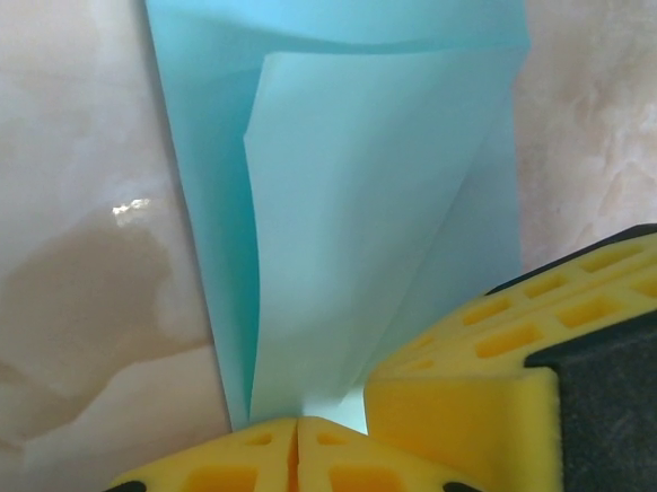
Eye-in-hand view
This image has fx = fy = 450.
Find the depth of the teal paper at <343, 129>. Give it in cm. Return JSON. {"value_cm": 8.9}
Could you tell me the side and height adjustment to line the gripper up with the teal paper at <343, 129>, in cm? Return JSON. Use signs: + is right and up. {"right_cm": 1.0, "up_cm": 5.9}
